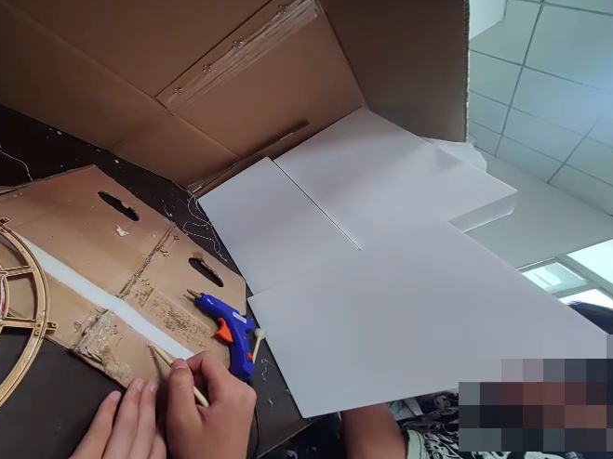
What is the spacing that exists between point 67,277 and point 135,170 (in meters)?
0.402

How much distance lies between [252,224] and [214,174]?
196 millimetres

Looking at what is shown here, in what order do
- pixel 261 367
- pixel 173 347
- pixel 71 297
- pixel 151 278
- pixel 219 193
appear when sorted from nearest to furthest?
1. pixel 71 297
2. pixel 173 347
3. pixel 151 278
4. pixel 261 367
5. pixel 219 193

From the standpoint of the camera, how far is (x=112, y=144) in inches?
19.42

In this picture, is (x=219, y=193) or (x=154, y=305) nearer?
(x=154, y=305)

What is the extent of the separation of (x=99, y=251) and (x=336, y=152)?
1.748 feet

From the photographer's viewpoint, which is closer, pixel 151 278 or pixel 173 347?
pixel 173 347

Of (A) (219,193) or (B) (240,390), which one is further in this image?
(A) (219,193)

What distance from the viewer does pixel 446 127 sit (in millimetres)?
623

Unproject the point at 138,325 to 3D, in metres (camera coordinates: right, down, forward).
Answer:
(-0.171, 0.137, 0.283)

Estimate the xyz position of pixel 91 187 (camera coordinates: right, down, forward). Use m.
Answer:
(-0.311, -0.082, 0.366)

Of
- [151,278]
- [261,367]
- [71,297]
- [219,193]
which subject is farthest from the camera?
[219,193]

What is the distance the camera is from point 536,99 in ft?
8.887

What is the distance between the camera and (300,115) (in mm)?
635

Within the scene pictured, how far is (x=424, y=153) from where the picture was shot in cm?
59.3

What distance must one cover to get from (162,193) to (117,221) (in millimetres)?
236

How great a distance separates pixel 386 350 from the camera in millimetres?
479

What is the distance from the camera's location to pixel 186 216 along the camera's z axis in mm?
586

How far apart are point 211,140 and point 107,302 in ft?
1.537

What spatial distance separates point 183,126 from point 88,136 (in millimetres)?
188

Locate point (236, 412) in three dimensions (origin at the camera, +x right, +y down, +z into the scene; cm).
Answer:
(-5.7, 19.8, 25.0)

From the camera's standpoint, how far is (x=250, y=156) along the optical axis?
668mm

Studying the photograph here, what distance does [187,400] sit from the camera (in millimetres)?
238
